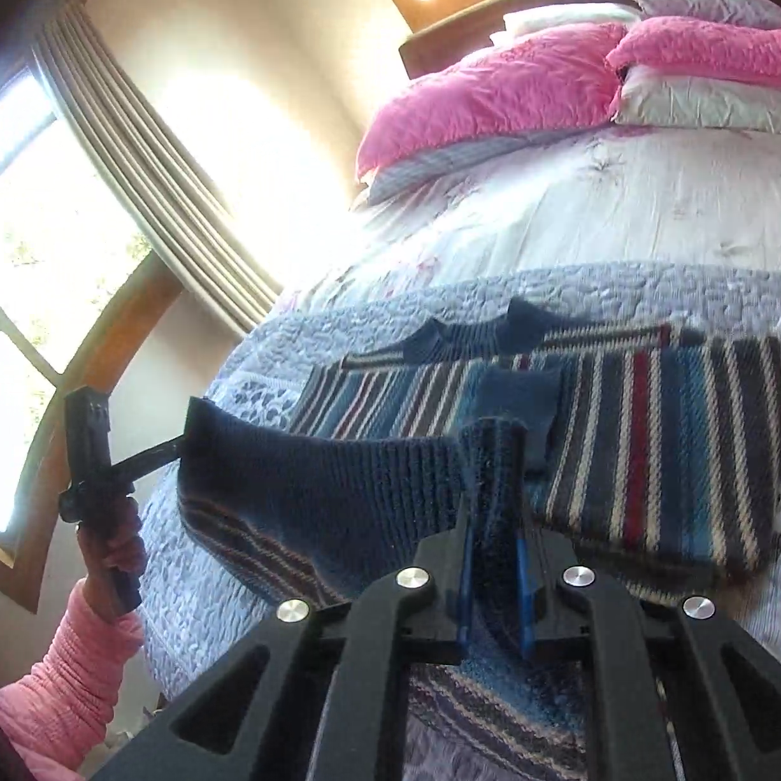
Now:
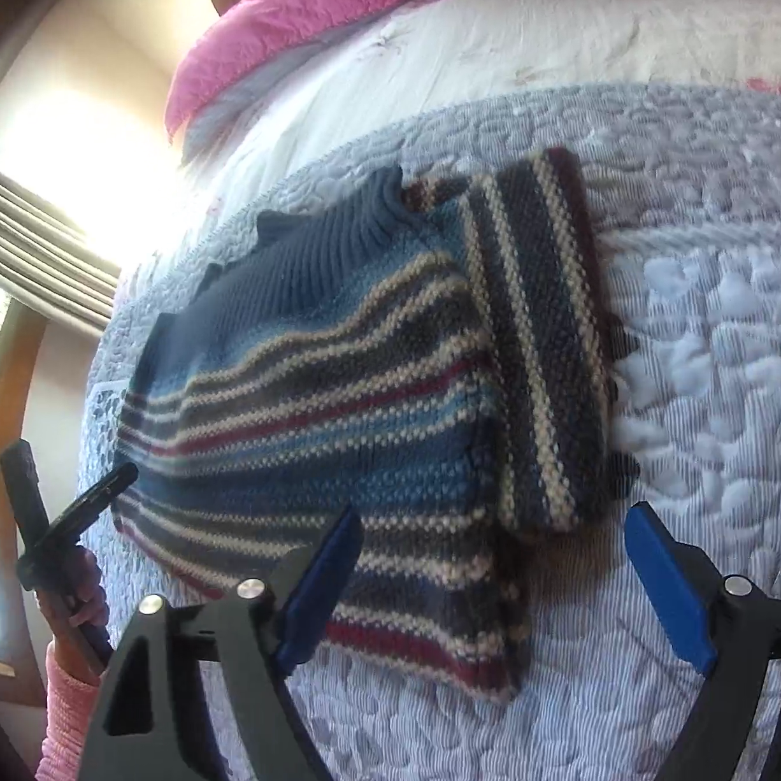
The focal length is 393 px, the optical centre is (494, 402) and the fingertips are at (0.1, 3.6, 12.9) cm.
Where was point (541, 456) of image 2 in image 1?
[742, 526]
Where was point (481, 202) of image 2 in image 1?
[721, 358]
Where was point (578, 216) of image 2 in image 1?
[778, 385]
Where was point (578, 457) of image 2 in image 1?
[761, 531]
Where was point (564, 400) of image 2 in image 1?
[757, 496]
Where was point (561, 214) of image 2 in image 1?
[771, 382]
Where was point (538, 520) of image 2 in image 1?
[732, 563]
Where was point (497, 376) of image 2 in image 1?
[717, 471]
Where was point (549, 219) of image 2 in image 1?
[764, 383]
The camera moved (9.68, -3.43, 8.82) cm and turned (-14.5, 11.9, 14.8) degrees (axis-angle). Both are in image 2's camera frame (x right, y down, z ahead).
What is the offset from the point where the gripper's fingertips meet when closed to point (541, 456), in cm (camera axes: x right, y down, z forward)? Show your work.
In image 1: (742, 526)
Lens distortion: too large to triangulate
Depth by eye ≈ 14.5 cm
Right of the camera = (x - centre x) · depth / focal length = (541 - 494) · 14.5 / 393 = 1.7 cm
Down from the camera = (y - centre y) · depth / focal length = (456 - 402) · 14.5 / 393 = 2.0 cm
Offset = (right, down, depth) - fingertips = (1.7, 2.0, 14.5) - (0.1, 3.6, 12.9) = (1.6, -1.6, 1.6) cm
If I closed now, would that point be between the fingertips? no
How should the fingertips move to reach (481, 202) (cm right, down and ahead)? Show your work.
In image 1: (721, 358)
Lens distortion: too large to triangulate
Depth by eye ≈ 17.3 cm
Right of the camera ≈ -0.6 cm
Down from the camera ≈ -9.7 cm
Offset = (right, down, depth) - fingertips = (-0.6, -9.7, 17.3) - (0.1, 3.6, 12.9) = (-0.7, -13.3, 4.4) cm
If I closed now, would that point be between the fingertips? no
